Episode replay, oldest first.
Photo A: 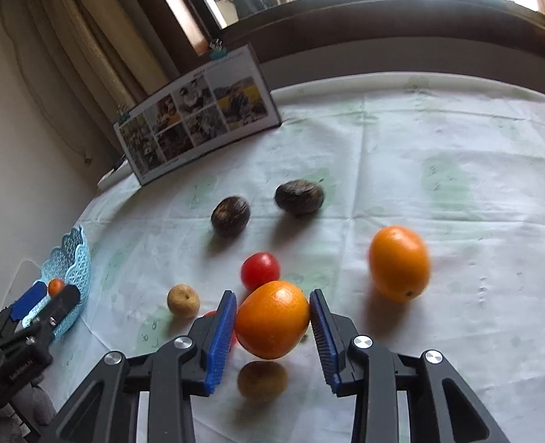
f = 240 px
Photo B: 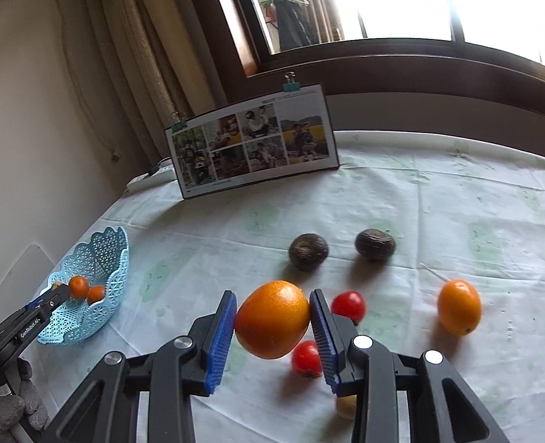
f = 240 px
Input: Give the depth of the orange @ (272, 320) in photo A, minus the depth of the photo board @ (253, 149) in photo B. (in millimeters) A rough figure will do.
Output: -288 mm
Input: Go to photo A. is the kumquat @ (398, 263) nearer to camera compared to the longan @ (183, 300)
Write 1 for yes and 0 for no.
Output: 1
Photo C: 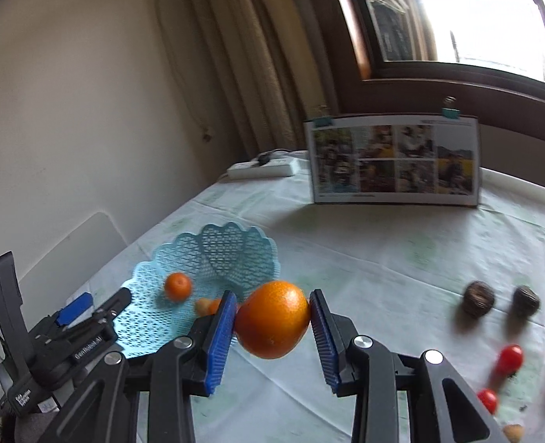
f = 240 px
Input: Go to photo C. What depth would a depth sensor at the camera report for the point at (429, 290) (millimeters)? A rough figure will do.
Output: 209 mm
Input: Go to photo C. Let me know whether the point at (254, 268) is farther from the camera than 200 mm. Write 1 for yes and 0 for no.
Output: 1
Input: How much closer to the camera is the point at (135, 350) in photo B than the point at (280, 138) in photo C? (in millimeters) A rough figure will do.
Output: 638 mm
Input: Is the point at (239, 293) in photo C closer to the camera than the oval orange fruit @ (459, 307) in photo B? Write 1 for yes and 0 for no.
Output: 0
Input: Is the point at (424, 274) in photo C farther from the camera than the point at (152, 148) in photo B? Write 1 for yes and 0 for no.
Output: 0
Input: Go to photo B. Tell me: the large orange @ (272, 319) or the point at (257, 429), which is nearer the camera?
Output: the large orange @ (272, 319)
